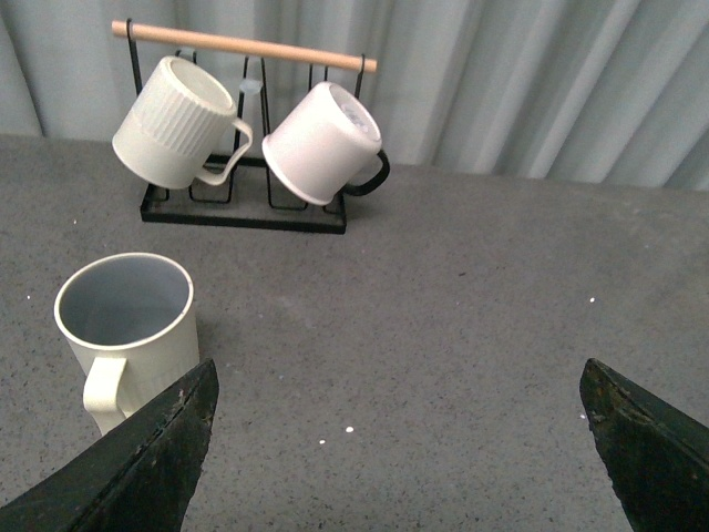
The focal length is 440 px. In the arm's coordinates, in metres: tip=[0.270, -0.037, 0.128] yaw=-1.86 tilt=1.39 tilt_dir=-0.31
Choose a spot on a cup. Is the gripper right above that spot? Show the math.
Cup: at (124, 310)
Going straight down, the gripper lands: below the image
Gap right in the image ≈ -0.158 m
Gap up in the image ≈ 0.169 m
Image right, in the arm's axes = (cos(yaw), sin(yaw)) = (cos(-1.86), sin(-1.86)) = (-0.285, -0.958)
Image up, in the arm's axes = (-sin(yaw), cos(yaw)) = (0.958, -0.285)
Move = gap right * image right + gap up * image up = -0.158 * (-0.285, -0.958) + 0.169 * (0.958, -0.285) = (0.207, 0.103) m
New position = tip + move = (0.270, -0.037) + (0.207, 0.103) = (0.477, 0.066) m
Length of the move = sqrt(0.207^2 + 0.103^2) = 0.231 m
Lined up (within 0.02 m)? 0.231 >= 0.02, so no
